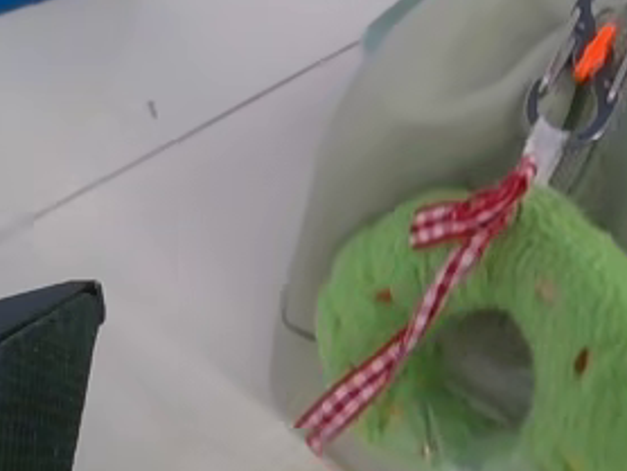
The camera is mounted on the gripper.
* **estimated depth of the green plush keychain seen at (576, 341) (centimeters):** 13.7
* **depth at the surface at (481, 100) (centimeters):** 15.3
* **closer: the surface at (41, 201) or the surface at (66, 413):** surface at (66, 413)
* **farther-by the surface at (165, 201) vs the surface at (436, 161) (centimeters):** 16.1
* **the green plush keychain seen at (576, 341) distance from the surface at (436, 161) (centimeters):** 4.1
